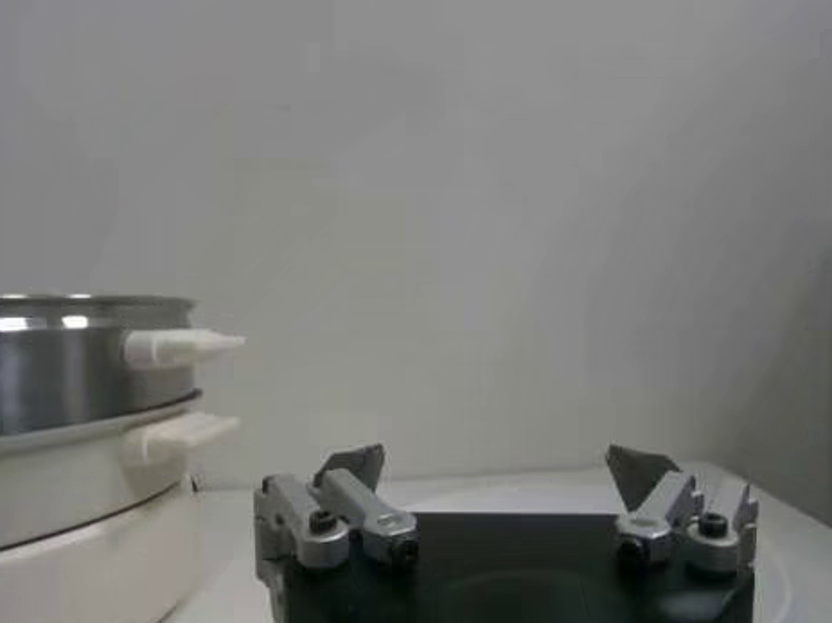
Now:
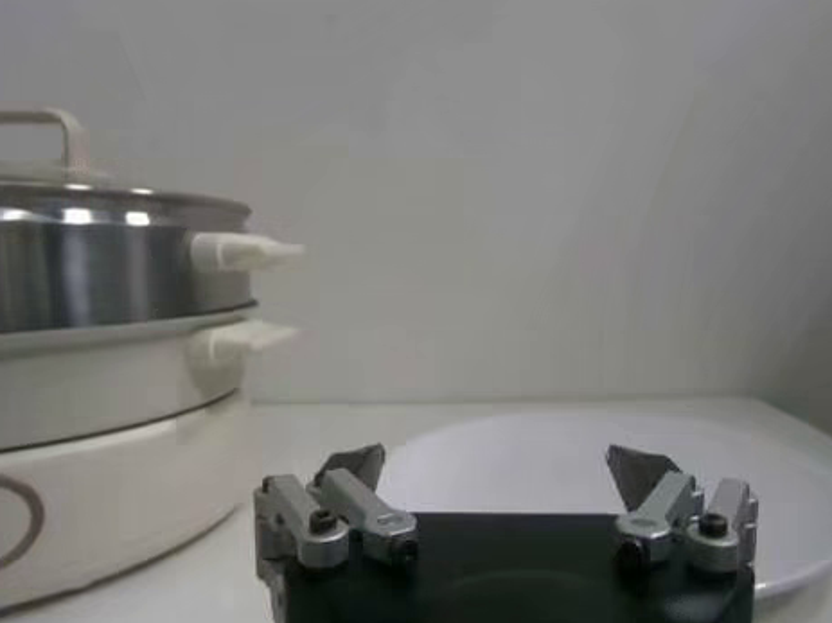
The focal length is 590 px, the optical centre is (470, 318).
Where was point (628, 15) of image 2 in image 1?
[565, 105]
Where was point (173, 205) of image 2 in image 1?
[111, 306]
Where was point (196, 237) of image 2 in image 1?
[131, 336]
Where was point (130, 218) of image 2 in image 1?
[67, 321]
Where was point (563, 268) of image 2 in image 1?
[515, 342]
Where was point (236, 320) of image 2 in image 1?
[176, 414]
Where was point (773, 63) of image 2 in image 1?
[702, 146]
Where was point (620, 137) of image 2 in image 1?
[564, 216]
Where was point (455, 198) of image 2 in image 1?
[408, 278]
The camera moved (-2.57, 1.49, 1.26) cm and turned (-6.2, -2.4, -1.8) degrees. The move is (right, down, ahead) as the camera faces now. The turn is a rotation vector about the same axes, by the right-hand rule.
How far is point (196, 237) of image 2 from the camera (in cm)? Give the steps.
Match in image 1: (131, 336)
Lens distortion: small
Corrected for the turn = (131, 336) rotated by (6.2, 2.4, 1.8) degrees = (163, 262)
Parallax in x = 163 - 196 = -33 px
Pixels from centre = 163 - 470 = -307 px
Depth = (focal length * move right - pixels from centre * move ahead) / parallax = (590 * (-2.57) - (-307) * 1.26) / (-33) = (-1516.3 - (-386.82)) / (-33) = -1129.48 / (-33) = 34.2 cm
